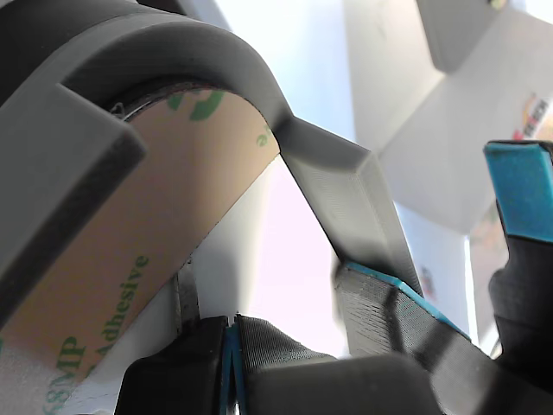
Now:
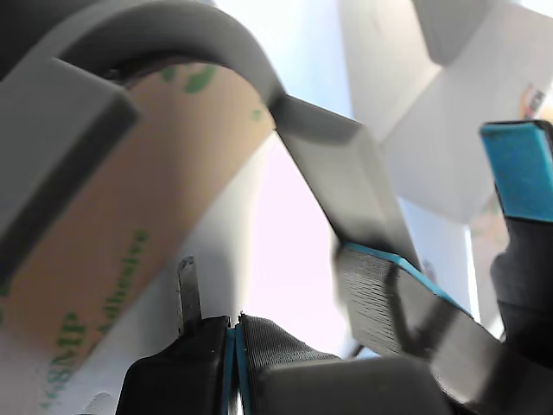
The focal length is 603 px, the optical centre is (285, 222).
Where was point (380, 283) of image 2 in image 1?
[379, 305]
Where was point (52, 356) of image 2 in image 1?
[51, 378]
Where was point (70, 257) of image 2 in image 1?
[73, 283]
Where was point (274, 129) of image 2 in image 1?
[278, 152]
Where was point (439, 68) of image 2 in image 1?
[442, 75]
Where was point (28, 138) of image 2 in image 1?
[32, 172]
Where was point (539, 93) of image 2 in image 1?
[542, 103]
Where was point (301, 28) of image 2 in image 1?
[305, 35]
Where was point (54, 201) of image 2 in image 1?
[59, 239]
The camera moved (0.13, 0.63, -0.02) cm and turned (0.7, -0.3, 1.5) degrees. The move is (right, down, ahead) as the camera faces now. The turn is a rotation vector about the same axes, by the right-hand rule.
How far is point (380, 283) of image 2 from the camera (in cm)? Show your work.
In image 1: (379, 305)
Lens distortion: small
With the camera's turn undone = (379, 305) rotated by (-0.7, 0.3, -1.5) degrees = (385, 310)
Disparity in y = 310 - 283 = 27 px
Pixels from centre = 310 - 222 = 88 px
Depth = (focal length · move down - pixels from centre · move ahead) / disparity = (603 · 0.63 - 88 · (-0.02)) / 27 = (379.89 - (-1.76)) / 27 = 381.65 / 27 = 14.1 cm
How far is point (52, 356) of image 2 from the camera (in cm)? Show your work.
In image 1: (51, 378)
Lens distortion: too large to triangulate
Estimated depth ≈ 9.6 cm
